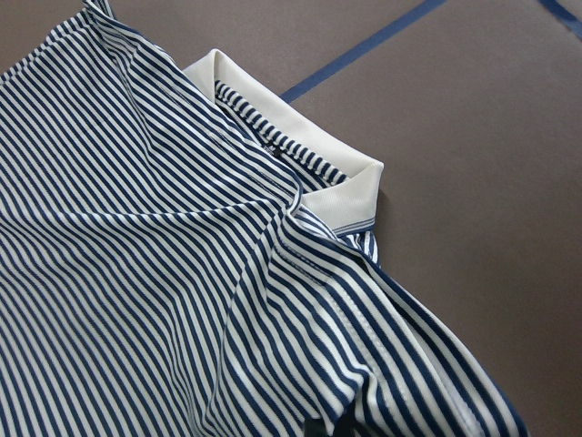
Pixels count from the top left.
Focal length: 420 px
Which is the more distant of the spot at pixel column 273, row 227 and the spot at pixel column 536, row 37? Answer: the spot at pixel column 536, row 37
How much is the distance from the spot at pixel column 273, row 227 to the spot at pixel column 536, row 37? A rough figure will do. Write numbers in words. Answer: twenty-four centimetres
I want to know how far the spot at pixel column 566, row 142 is from the camera. A rough figure will do. Write numbers in words. Answer: twenty-eight centimetres
